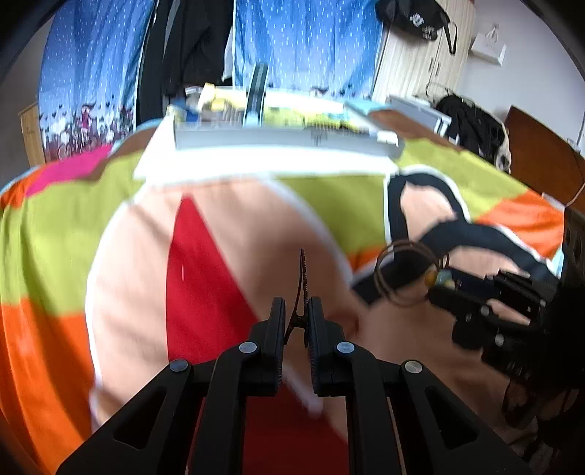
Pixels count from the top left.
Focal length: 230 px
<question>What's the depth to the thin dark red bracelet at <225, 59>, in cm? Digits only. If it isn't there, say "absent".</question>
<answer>absent</answer>
<question>More than 40 cm between the camera and pixel <263, 211>? True or false?</question>
<answer>False.</answer>
<question>How far into the scene is pixel <283, 223>, counting from the camera, in cm? Digits only.</question>
<answer>23.0</answer>
